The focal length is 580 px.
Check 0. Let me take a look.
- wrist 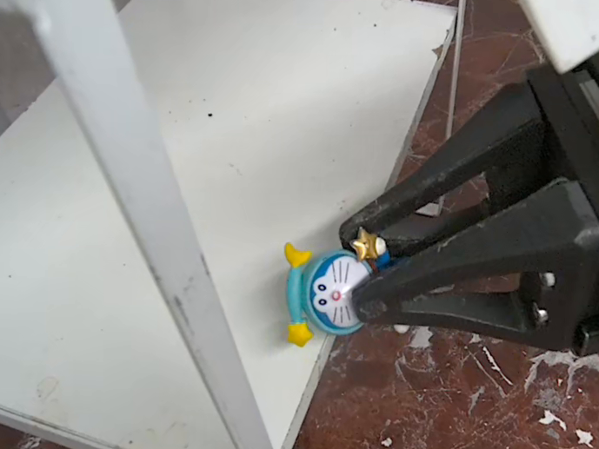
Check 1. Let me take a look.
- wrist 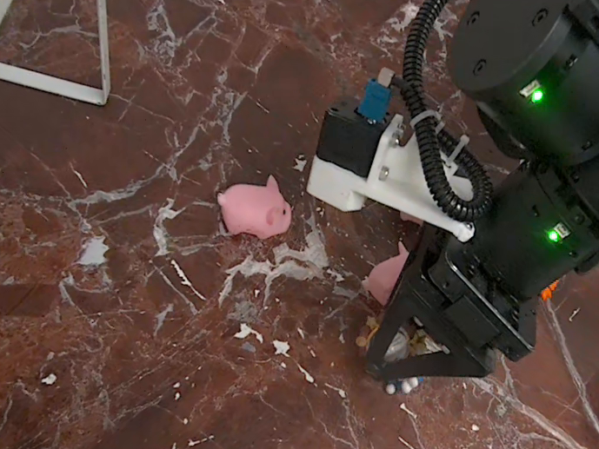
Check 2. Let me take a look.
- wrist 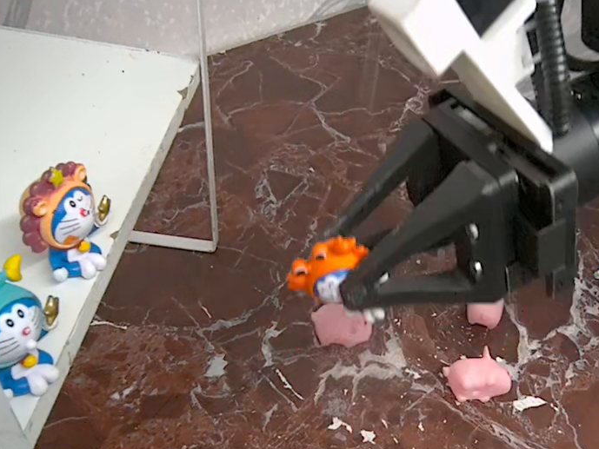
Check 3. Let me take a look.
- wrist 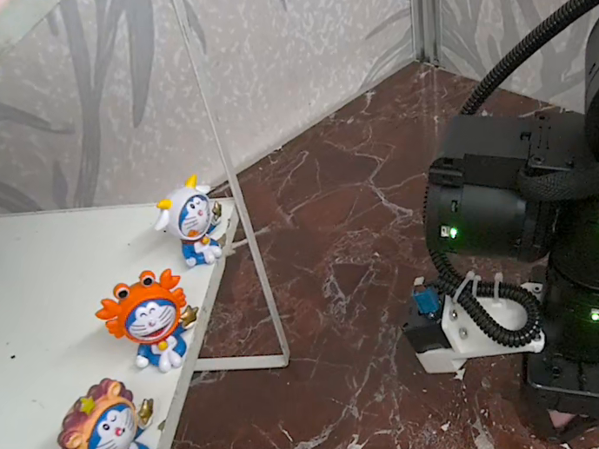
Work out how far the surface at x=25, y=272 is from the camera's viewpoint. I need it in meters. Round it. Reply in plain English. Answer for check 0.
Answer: Roughly 0.27 metres.
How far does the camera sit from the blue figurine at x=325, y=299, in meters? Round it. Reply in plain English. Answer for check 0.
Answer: I'd estimate 0.20 metres.
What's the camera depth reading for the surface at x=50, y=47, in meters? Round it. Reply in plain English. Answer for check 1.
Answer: It's about 0.46 metres away.
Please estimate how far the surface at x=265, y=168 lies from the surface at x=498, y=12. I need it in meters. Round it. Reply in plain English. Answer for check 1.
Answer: 0.24 metres
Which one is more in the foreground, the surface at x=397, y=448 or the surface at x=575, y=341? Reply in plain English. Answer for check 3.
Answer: It's the surface at x=575, y=341.
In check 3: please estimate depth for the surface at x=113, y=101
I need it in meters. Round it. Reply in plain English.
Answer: Depth: 0.68 metres.
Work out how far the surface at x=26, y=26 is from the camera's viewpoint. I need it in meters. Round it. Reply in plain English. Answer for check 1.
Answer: Looks like 0.46 metres.
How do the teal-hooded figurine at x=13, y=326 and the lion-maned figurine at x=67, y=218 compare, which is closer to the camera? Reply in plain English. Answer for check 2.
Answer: The teal-hooded figurine is in front.
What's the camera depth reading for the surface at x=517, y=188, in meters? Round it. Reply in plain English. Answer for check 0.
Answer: I'd estimate 0.20 metres.
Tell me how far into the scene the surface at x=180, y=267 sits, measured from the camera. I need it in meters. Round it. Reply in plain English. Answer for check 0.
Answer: That's 0.11 metres.
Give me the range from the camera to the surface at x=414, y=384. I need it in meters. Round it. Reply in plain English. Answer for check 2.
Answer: Maybe 0.44 metres.
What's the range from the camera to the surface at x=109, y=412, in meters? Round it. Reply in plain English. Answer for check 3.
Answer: The camera is 0.25 metres from the surface at x=109, y=412.
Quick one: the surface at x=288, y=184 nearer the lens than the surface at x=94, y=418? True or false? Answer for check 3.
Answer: False.
